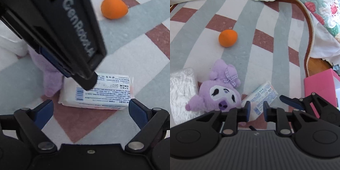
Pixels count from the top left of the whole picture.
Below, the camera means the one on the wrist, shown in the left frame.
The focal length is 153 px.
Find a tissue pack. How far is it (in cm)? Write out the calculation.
Location: (102, 92)
Edges: (61, 87), (132, 93)
Apparent span = sqrt((132 - 61)^2 + (93 - 87)^2) = 71 px
Actual span: about 8.3 cm
Depth = focal length * actual span / apparent span = 153 * 8.3 / 71 = 17.9 cm
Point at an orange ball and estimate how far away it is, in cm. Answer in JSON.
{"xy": [113, 8], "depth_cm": 24.0}
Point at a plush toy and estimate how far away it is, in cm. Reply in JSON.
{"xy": [51, 79], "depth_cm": 16.9}
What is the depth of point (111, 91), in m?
0.173
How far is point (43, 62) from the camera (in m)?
0.169
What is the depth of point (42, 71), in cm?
17.5
